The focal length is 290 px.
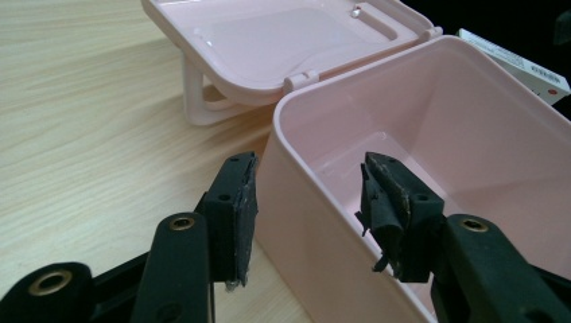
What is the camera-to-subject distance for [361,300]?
14.4 centimetres

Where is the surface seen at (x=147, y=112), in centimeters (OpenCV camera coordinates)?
(-13.0, -4.6, 27.4)

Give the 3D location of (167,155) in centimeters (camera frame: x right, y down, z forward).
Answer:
(-10.4, -0.5, 25.7)

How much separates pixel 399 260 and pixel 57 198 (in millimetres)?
242

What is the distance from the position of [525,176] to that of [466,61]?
0.113 m

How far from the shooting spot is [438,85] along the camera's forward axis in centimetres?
27.4

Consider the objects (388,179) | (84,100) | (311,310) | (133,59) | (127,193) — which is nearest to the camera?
(388,179)

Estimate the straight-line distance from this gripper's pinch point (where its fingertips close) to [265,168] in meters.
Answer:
0.058

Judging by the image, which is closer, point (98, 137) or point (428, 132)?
point (98, 137)

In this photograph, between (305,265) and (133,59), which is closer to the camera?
(305,265)

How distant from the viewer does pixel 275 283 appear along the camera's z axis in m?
0.224

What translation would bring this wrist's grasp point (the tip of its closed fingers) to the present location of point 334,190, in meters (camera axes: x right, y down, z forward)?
(0.038, 0.021, 0.170)

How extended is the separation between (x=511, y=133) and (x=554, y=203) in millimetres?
66

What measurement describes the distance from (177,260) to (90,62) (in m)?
0.308

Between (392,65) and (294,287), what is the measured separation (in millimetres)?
177

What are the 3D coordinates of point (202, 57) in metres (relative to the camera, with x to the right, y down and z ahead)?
(-0.048, -0.060, 0.168)

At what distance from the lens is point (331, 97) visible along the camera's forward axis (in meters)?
0.190

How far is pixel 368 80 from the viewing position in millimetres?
204

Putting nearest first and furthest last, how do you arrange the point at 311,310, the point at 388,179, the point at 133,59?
the point at 388,179
the point at 311,310
the point at 133,59

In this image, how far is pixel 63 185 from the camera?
0.221 m

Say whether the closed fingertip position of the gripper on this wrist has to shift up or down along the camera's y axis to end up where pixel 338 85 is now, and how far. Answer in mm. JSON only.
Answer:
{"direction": "up", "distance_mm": 54}

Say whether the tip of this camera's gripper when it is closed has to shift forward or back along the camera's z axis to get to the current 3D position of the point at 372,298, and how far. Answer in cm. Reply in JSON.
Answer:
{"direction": "forward", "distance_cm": 2.1}

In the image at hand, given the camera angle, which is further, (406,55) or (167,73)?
(167,73)

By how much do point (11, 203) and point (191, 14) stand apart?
0.622 feet

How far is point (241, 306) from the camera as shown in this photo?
0.690 ft

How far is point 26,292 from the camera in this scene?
0.179 ft

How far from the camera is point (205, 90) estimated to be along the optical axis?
307 millimetres
